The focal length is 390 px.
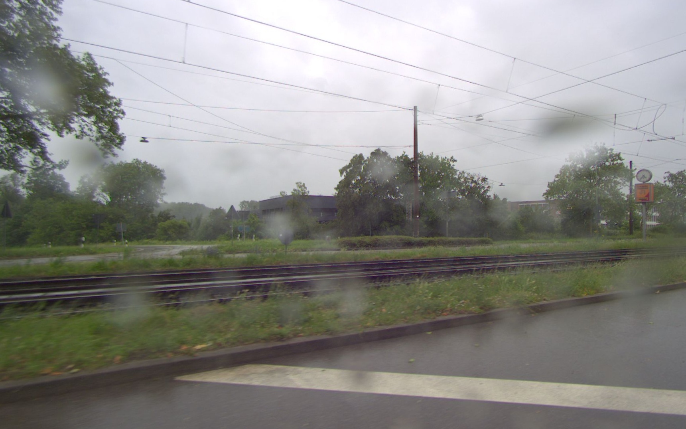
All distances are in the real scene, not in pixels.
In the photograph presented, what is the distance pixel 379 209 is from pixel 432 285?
44.7m

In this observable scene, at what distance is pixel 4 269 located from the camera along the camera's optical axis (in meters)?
10.1

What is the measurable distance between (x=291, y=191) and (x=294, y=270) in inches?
1929

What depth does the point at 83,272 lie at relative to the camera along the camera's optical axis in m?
10.5

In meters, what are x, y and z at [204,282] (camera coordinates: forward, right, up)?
(8.80, -3.05, -1.44)

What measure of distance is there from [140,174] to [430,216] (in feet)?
193

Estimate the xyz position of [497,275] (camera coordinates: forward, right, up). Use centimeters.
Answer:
(832, 335, -126)

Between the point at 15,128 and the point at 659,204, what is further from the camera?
the point at 659,204

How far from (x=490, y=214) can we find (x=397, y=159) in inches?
563

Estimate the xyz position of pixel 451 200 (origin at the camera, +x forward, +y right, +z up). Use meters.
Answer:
(49.03, 13.68, 1.73)

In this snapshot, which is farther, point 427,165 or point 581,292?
point 427,165

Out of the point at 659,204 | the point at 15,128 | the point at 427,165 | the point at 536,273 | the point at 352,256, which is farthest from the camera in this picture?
the point at 659,204

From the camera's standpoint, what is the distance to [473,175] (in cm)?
5344

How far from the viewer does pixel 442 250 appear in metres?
17.0

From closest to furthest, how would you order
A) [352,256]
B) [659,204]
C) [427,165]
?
1. [352,256]
2. [427,165]
3. [659,204]

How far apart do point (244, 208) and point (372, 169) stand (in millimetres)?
19222

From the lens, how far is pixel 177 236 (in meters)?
63.9

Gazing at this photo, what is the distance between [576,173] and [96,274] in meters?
62.5

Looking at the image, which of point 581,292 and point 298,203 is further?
point 298,203

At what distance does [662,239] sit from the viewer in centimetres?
2778

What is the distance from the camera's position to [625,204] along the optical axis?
2046 inches

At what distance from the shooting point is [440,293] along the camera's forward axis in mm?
6503

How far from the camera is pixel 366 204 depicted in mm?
48742
